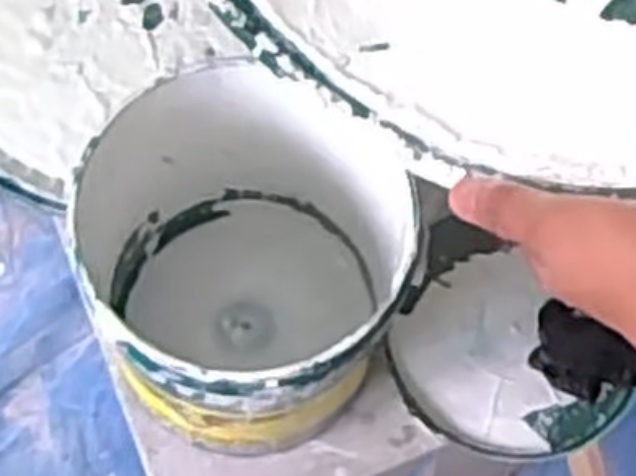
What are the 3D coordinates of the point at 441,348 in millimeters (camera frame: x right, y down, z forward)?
(78, 70, 762)

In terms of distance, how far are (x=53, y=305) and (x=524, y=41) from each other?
847mm

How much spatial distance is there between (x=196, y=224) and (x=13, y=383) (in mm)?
568

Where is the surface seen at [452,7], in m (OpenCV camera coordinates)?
(0.063, -0.108, 0.561)

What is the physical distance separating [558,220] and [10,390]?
924 millimetres

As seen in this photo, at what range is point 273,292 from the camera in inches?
30.55

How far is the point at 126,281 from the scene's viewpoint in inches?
30.35

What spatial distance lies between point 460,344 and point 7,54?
360 mm

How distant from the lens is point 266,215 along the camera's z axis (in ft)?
2.559

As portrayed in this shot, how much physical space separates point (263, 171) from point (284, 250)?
0.206ft

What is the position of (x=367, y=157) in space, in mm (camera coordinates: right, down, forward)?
(27, -43, 647)

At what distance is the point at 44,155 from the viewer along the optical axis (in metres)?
0.790

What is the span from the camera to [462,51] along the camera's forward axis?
0.548 metres

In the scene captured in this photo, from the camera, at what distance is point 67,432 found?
1.248 metres

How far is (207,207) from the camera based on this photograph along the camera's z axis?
77.8cm

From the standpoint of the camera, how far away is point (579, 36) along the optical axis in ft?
1.777

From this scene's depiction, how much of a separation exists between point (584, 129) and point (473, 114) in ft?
0.169

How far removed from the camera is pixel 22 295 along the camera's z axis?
1295mm
